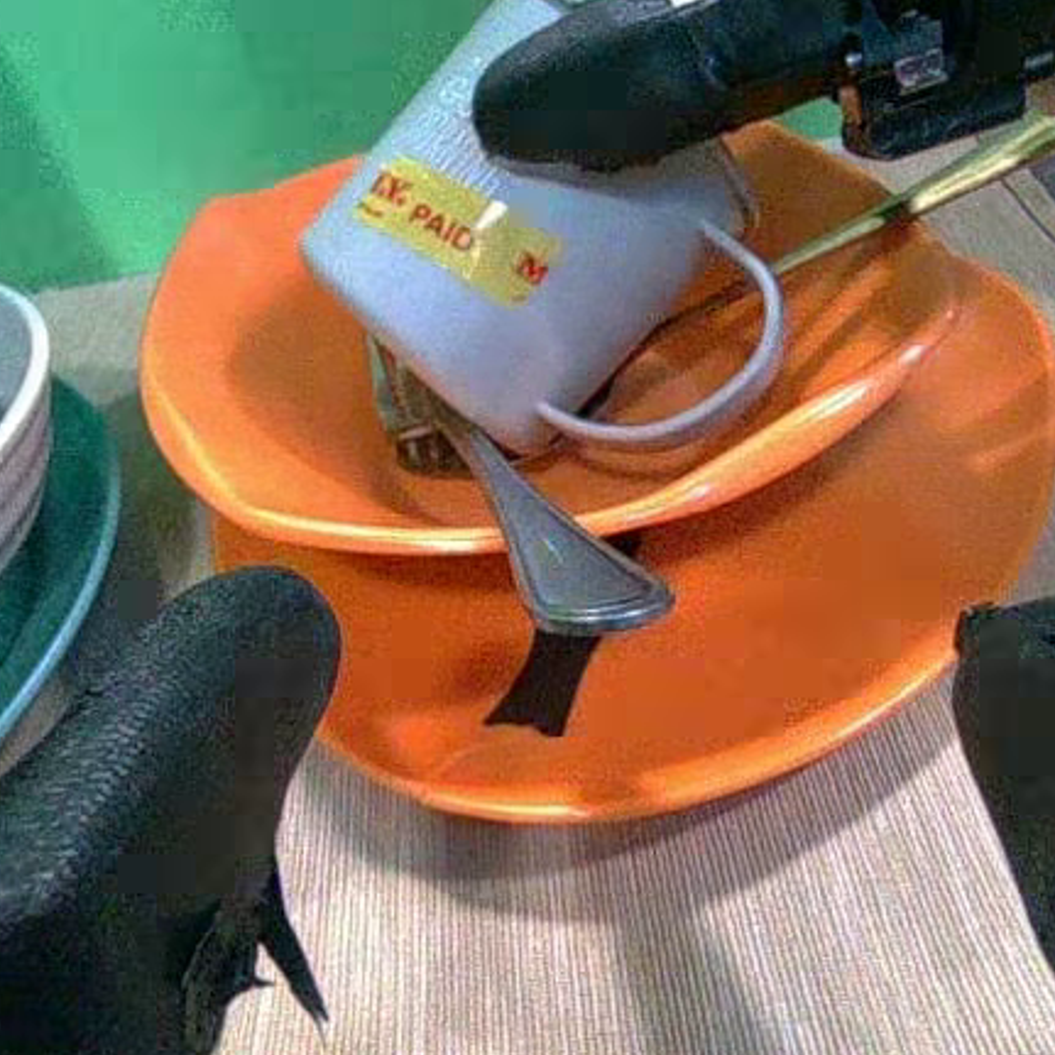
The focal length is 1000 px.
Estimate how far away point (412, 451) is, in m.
0.238
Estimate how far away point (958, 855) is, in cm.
17.8
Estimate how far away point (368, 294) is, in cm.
20.1
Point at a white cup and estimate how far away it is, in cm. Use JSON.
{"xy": [512, 282], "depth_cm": 19.9}
